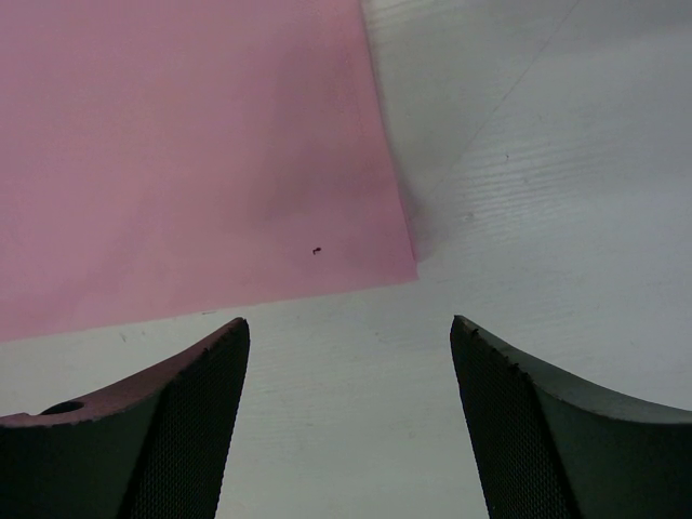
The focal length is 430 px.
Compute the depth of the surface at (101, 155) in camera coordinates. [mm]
Around 204 millimetres.

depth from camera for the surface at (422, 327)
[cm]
Around 23 centimetres.

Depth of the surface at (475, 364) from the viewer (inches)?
Around 5 inches.

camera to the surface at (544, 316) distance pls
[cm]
Around 22 centimetres.

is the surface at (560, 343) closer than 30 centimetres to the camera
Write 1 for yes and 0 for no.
1

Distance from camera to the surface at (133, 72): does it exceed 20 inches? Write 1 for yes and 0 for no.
0

